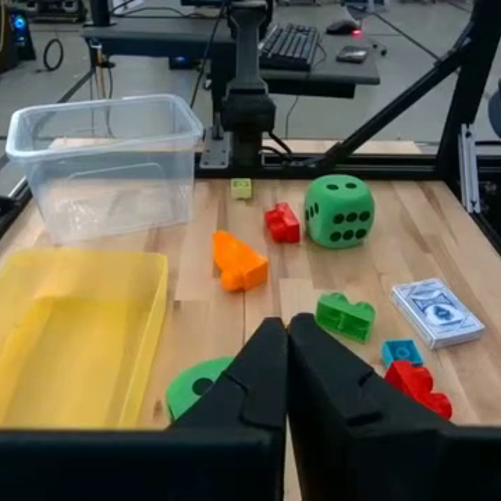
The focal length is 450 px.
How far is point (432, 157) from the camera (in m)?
0.823
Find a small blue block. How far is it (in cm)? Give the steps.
Location: (400, 350)
Edges: (381, 355), (417, 351)
Span in the image = √((417 - 381)² + (355 - 351)²) = 36 px
Physical span ≈ 3.7 cm
Distance from the camera = focal length × physical span / span in the image = 450 × 3.7 / 36 = 46.2 cm
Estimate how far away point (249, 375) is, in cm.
7.4
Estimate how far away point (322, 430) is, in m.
0.069
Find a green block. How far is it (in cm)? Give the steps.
Location: (344, 317)
Edges: (317, 307), (372, 325)
Span in the image = √((372 - 317)² + (325 - 307)²) = 58 px
Physical span ≈ 6.2 cm
Distance from the camera = focal length × physical span / span in the image = 450 × 6.2 / 58 = 48.1 cm
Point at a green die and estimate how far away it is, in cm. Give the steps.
Location: (338, 202)
Edges: (338, 174), (338, 247)
Span in the image = 247 - 174 = 73 px
Physical span ≈ 10.2 cm
Distance from the camera = focal length × physical span / span in the image = 450 × 10.2 / 73 = 62.9 cm
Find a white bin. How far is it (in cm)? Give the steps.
Location: (103, 152)
Edges: (26, 176), (194, 160)
Span in the image = √((194 - 26)² + (176 - 160)²) = 169 px
Physical span ≈ 21.9 cm
Distance from the camera = focal length × physical span / span in the image = 450 × 21.9 / 169 = 58.3 cm
